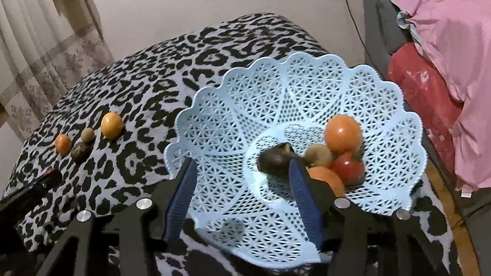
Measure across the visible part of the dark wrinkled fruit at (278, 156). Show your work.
True span: about 3.0 cm
Edge pixels: (267, 174), (288, 142)
Span in the image = sqrt((288 - 267)^2 + (174 - 142)^2) = 38 px
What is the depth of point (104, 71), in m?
0.562
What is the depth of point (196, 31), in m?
0.562
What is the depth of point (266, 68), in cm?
25.0
